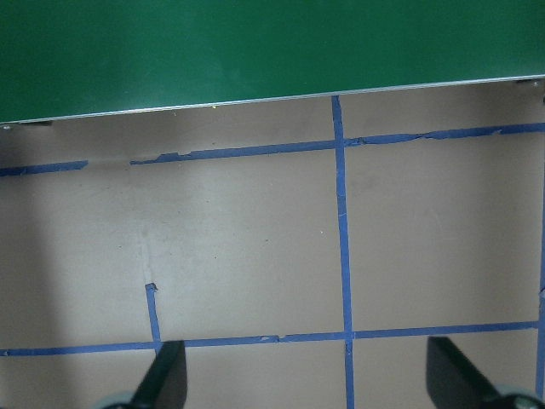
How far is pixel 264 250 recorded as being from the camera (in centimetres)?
48.8

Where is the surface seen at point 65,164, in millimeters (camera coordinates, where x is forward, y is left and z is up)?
(481, 258, 48)

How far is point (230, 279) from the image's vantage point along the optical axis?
1.629 feet

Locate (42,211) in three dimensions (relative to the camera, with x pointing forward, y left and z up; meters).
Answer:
(0.492, 0.293, -0.010)

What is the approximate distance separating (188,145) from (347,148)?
0.617 ft

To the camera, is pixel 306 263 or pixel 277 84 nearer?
pixel 277 84

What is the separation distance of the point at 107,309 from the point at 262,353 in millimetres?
209

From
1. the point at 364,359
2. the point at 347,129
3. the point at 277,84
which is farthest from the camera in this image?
the point at 364,359

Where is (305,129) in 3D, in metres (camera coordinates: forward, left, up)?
(0.462, -0.034, 0.088)

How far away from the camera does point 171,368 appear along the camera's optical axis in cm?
12.7

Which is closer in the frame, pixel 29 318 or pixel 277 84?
pixel 277 84

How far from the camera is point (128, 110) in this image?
0.386m

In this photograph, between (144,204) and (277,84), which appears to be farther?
(144,204)

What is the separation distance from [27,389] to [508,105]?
0.713 meters

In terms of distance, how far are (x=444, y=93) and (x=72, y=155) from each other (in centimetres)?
44.5

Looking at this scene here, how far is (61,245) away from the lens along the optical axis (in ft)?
1.636

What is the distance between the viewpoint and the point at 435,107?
1.480 feet

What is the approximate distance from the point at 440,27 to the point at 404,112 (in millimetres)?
107

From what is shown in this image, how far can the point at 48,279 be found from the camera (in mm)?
507

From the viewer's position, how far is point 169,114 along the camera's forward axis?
1.528ft

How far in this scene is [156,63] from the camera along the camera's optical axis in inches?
14.91

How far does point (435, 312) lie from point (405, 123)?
0.773ft

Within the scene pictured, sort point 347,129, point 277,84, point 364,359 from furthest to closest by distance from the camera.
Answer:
point 364,359 → point 347,129 → point 277,84
